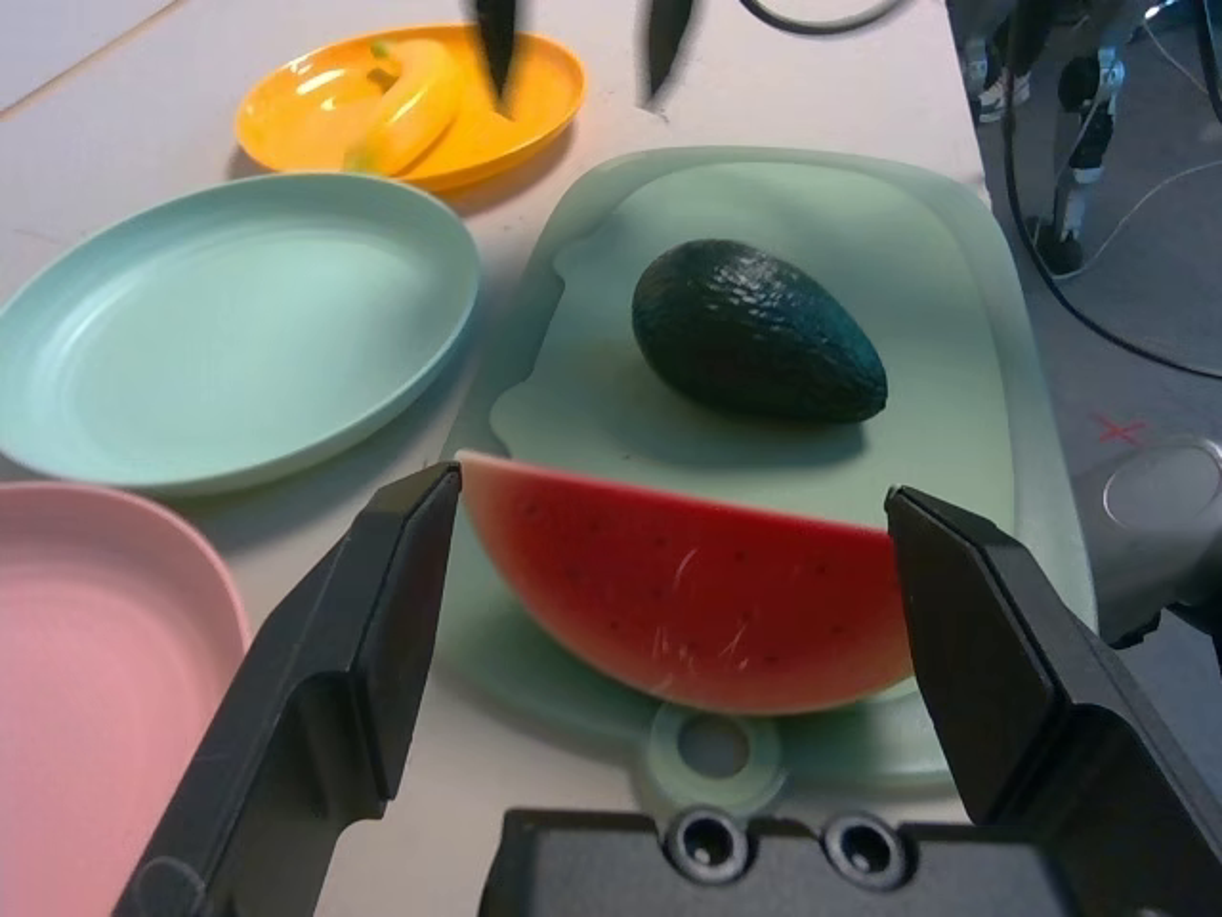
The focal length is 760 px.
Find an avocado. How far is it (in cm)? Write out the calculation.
Location: (739, 329)
Endpoints: (632, 313), (873, 345)
Size in the image = sqrt((873 - 632)^2 + (345 - 313)^2) = 243 px
Real size: about 8.4 cm
Depth = focal length * real size / size in the image = 760 * 8.4 / 243 = 26.3 cm
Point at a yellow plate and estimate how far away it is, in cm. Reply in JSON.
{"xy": [312, 106], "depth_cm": 46.8}
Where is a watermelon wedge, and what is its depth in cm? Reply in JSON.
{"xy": [728, 610], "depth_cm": 17.6}
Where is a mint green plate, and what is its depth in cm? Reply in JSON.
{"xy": [235, 333], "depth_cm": 33.1}
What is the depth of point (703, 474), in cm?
26.7
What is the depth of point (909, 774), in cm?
19.8
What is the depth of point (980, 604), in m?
0.09
